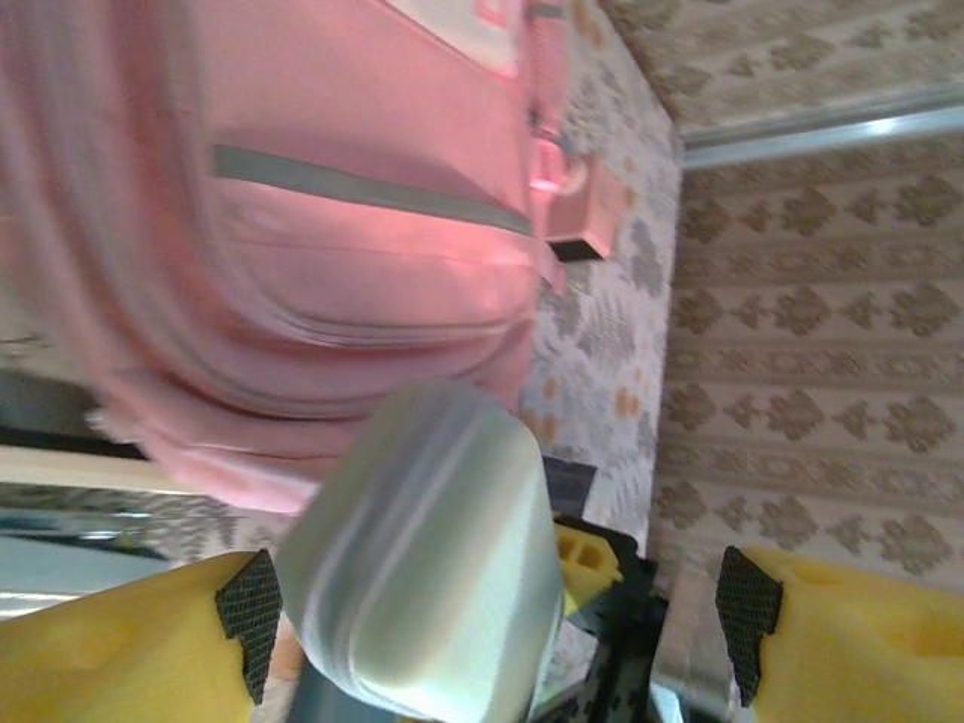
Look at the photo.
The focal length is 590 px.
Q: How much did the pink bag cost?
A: I can't tell the price of the bag from this photo.
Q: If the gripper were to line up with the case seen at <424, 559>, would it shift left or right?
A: left
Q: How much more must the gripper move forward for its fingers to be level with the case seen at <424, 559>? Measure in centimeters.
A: 2.8cm
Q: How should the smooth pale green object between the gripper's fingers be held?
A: Gently, with a firm, even grip.
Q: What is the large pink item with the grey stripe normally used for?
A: It looks like a bag, which is normally used for carrying belongings.
